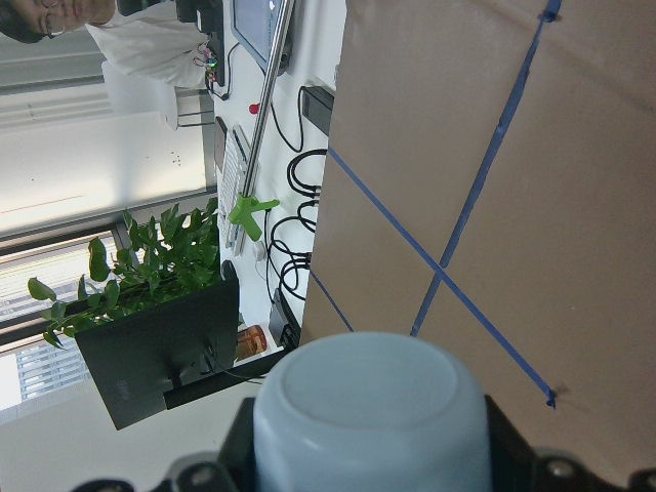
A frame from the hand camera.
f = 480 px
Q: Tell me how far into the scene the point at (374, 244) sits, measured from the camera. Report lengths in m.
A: 0.594 m
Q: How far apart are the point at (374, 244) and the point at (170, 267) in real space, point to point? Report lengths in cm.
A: 260.5 cm
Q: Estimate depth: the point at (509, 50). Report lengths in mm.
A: 351 mm
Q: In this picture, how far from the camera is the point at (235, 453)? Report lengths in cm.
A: 11.9 cm
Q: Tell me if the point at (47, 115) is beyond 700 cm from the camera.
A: no
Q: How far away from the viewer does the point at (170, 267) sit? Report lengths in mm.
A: 2974 mm
